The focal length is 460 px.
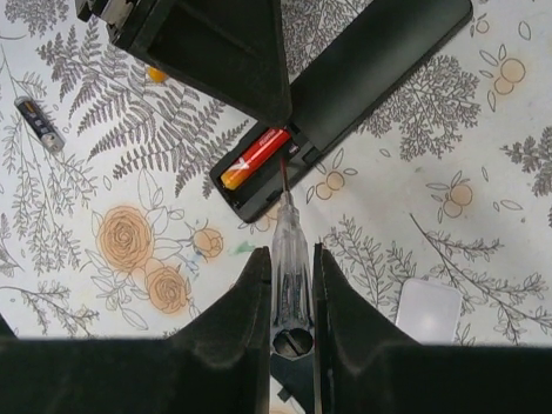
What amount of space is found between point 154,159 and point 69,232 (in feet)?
0.26

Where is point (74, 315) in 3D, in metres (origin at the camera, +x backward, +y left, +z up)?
(-0.300, 0.128, -0.069)

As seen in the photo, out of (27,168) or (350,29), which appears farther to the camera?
(27,168)

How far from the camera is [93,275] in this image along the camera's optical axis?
0.29 meters

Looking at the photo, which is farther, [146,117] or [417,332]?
[146,117]

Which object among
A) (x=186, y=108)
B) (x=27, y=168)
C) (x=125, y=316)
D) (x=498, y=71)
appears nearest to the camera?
(x=498, y=71)

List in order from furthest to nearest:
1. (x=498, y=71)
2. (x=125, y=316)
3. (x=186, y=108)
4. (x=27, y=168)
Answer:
(x=27, y=168) → (x=125, y=316) → (x=186, y=108) → (x=498, y=71)

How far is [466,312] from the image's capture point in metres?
0.21

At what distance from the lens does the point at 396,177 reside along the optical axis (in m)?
0.22

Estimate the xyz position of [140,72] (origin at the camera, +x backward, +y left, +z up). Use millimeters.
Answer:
(-274, 79, 79)

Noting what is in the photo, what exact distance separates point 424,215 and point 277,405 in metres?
0.13

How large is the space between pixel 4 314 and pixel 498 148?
0.33m

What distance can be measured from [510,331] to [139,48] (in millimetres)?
194

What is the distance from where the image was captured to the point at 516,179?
0.659 ft

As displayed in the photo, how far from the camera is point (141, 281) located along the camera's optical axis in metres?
0.28

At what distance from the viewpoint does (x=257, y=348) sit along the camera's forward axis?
0.07 metres

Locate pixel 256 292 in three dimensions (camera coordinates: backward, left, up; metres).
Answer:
(-0.105, 0.004, -0.019)

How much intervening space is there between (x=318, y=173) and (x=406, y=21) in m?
0.08

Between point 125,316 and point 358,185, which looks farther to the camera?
point 125,316

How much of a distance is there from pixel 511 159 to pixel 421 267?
64mm

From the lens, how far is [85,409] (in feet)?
0.10

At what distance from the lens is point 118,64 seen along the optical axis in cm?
28.0

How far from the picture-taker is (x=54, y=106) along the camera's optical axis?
0.30m
